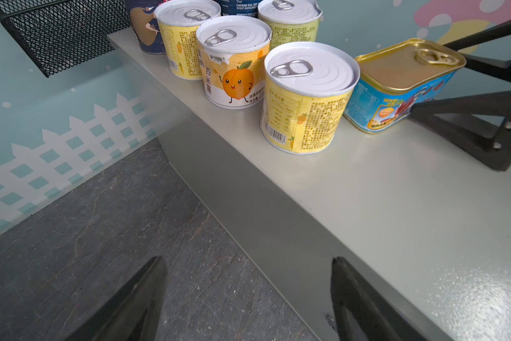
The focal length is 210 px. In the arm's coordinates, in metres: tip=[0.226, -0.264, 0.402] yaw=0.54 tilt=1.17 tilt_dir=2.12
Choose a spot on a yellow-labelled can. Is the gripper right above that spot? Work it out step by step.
Yellow-labelled can: at (181, 14)
Going straight down, the gripper lands at: (247, 322)
Gap right in the image ~ -0.068 m
Gap up in the image ~ 0.239 m
Image right, in the arm's axes = (cos(yaw), sin(yaw)) = (cos(0.54), sin(0.54)) = (0.858, 0.514)
Image up, in the arm's axes = (-sin(yaw), cos(yaw)) = (-0.514, 0.858)
Move = gap right * image right + gap up * image up = -0.068 * (0.858, 0.514) + 0.239 * (-0.514, 0.858) = (-0.181, 0.170) m
Target = tip + move = (0.226, -0.264) + (-0.181, 0.170) = (0.045, -0.094) m
Distance to move = sqrt((-0.181)**2 + 0.170**2) = 0.248 m
Lined up (within 0.02 m)? 0.248 >= 0.02, so no
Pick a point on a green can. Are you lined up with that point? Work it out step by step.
Green can: at (291, 13)
Going straight down, the gripper lands at: (247, 322)
Gap right in the image ~ 0.056 m
Gap up in the image ~ 0.240 m
Image right, in the arm's axes = (cos(yaw), sin(yaw)) = (cos(0.54), sin(0.54)) = (0.858, 0.514)
Image up, in the arm's axes = (-sin(yaw), cos(yaw)) = (-0.514, 0.858)
Move = gap right * image right + gap up * image up = 0.056 * (0.858, 0.514) + 0.240 * (-0.514, 0.858) = (-0.075, 0.235) m
Target = tip + move = (0.226, -0.264) + (-0.075, 0.235) = (0.151, -0.029) m
Distance to move = sqrt((-0.075)**2 + 0.235**2) = 0.247 m
Lined up (within 0.02 m)? 0.247 >= 0.02, so no
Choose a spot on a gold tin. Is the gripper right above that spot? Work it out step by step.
Gold tin: at (408, 71)
Going straight down, the gripper lands at: (247, 322)
Gap right in the image ~ 0.147 m
Gap up in the image ~ 0.146 m
Image right, in the arm's axes = (cos(yaw), sin(yaw)) = (cos(0.54), sin(0.54)) = (0.858, 0.514)
Image up, in the arm's axes = (-sin(yaw), cos(yaw)) = (-0.514, 0.858)
Move = gap right * image right + gap up * image up = 0.147 * (0.858, 0.514) + 0.146 * (-0.514, 0.858) = (0.051, 0.201) m
Target = tip + move = (0.226, -0.264) + (0.051, 0.201) = (0.277, -0.063) m
Distance to move = sqrt(0.051**2 + 0.201**2) = 0.207 m
Lined up (within 0.02 m)? 0.207 >= 0.02, so no
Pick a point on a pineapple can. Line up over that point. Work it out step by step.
Pineapple can: at (312, 73)
Going straight down, the gripper lands at: (247, 322)
Gap right in the image ~ 0.054 m
Gap up in the image ~ 0.126 m
Image right, in the arm's axes = (cos(yaw), sin(yaw)) = (cos(0.54), sin(0.54)) = (0.858, 0.514)
Image up, in the arm's axes = (-sin(yaw), cos(yaw)) = (-0.514, 0.858)
Move = gap right * image right + gap up * image up = 0.054 * (0.858, 0.514) + 0.126 * (-0.514, 0.858) = (-0.018, 0.136) m
Target = tip + move = (0.226, -0.264) + (-0.018, 0.136) = (0.208, -0.128) m
Distance to move = sqrt((-0.018)**2 + 0.136**2) = 0.137 m
Already lined up (within 0.02 m)? 0.137 >= 0.02, so no
